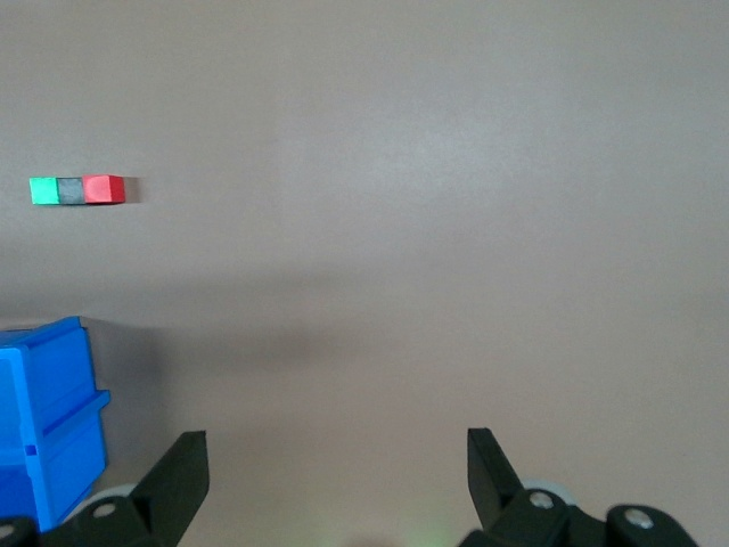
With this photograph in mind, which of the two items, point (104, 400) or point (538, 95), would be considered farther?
point (104, 400)

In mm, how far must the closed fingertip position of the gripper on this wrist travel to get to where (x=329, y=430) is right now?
538

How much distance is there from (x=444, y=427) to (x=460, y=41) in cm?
55.2

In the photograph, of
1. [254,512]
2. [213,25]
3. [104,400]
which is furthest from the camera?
[254,512]

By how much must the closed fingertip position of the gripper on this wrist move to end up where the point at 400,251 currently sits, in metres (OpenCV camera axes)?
(0.058, -0.094, 0.465)

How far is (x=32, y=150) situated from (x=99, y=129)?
99 mm

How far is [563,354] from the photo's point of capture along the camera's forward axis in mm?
655

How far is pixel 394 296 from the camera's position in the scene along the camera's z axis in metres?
0.64

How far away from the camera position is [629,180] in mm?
615

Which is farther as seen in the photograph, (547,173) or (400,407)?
(400,407)

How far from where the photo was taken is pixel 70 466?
1.895 ft

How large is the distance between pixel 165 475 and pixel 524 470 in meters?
0.69

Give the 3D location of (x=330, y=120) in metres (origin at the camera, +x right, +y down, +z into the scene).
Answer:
(-0.049, -0.211, 0.600)

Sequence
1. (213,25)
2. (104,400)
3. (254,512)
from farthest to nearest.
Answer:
(254,512)
(104,400)
(213,25)

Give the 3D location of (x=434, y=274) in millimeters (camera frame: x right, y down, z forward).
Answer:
(97, -2, 634)

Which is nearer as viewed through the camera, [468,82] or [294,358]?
[468,82]

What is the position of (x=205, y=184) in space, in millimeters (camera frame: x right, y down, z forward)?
(-224, -127, 611)

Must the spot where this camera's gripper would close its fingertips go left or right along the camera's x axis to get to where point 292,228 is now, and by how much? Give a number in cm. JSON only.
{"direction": "left", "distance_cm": 9.5}

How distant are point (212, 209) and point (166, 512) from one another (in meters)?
0.55

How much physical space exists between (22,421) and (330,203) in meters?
0.45

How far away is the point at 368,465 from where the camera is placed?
68.0 cm

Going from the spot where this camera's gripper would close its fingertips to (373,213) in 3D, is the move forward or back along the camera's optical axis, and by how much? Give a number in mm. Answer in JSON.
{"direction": "forward", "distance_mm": 456}

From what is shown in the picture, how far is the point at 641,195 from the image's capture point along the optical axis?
0.62 m

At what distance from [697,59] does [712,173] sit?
0.15 meters

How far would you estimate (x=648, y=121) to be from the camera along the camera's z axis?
603 millimetres

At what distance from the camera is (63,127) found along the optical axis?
59.7cm

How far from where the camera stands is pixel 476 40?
23.02 inches
